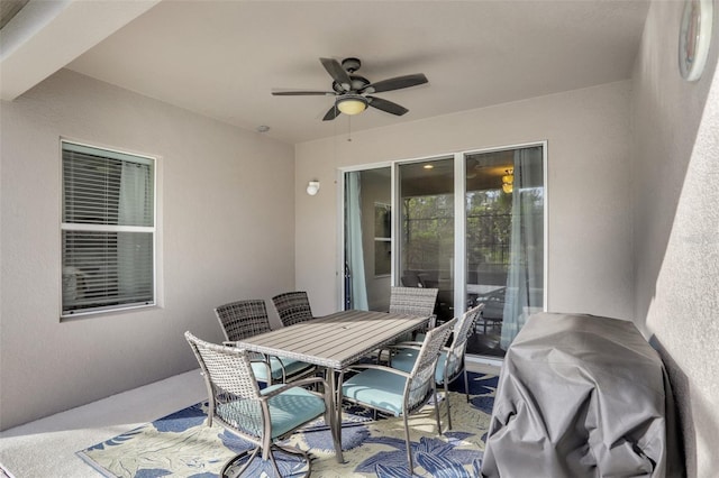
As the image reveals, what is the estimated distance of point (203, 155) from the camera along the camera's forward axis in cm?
434

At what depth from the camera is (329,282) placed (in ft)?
17.5

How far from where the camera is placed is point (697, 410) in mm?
1250

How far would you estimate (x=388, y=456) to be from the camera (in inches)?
96.0

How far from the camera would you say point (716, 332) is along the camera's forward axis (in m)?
1.13

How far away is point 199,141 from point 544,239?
3912mm

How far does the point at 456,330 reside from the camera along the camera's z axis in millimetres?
2824

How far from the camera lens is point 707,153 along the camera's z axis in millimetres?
1252

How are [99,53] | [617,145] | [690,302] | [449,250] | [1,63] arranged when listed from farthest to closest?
[449,250] > [617,145] > [99,53] > [1,63] > [690,302]

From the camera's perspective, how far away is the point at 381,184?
199 inches

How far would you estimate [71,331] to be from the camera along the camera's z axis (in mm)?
3234

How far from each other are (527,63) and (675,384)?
265 centimetres

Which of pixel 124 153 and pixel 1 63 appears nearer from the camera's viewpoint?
pixel 1 63

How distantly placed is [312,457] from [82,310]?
251 cm

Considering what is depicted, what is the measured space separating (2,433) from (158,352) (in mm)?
1265

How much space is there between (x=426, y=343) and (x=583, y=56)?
2658mm

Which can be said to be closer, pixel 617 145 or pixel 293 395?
pixel 293 395

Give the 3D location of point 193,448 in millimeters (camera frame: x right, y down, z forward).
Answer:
(-1120, 1416, 2549)

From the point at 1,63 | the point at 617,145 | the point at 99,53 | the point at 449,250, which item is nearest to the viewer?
the point at 1,63

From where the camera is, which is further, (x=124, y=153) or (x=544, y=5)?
(x=124, y=153)

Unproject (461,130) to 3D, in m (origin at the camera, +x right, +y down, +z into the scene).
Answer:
(1.17, -1.25, 4.33)

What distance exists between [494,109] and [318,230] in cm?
277

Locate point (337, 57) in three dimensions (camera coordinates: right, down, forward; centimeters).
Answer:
(-17, -145, 301)
